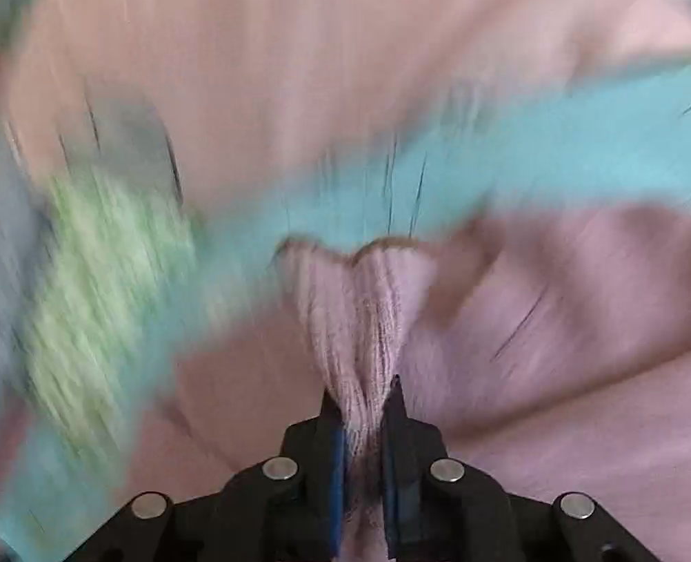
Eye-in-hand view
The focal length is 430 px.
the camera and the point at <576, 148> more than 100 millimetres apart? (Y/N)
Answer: Y
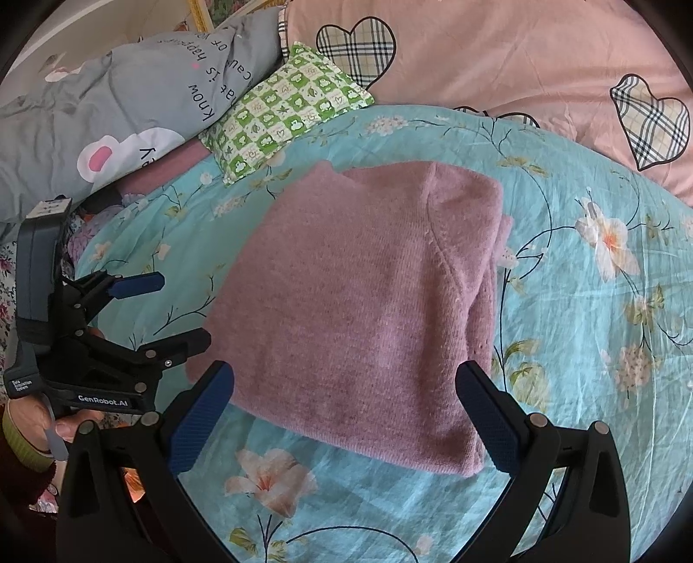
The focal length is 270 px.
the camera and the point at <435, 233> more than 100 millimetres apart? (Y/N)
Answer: Y
